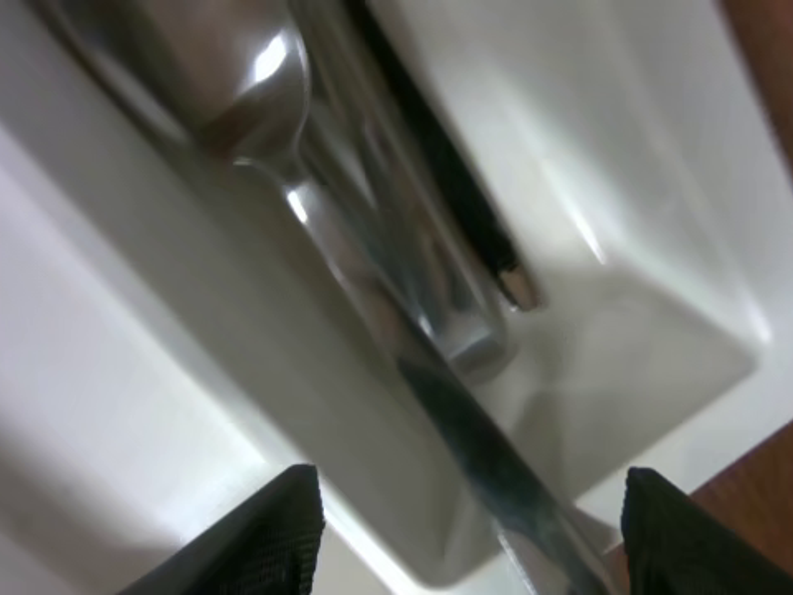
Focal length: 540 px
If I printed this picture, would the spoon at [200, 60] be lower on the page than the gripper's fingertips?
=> no
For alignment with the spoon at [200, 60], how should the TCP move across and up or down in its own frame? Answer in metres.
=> 0.052 metres to the left, then 0.070 metres up
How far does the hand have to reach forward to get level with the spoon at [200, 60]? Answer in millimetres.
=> 42 millimetres
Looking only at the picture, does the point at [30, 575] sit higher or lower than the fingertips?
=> lower
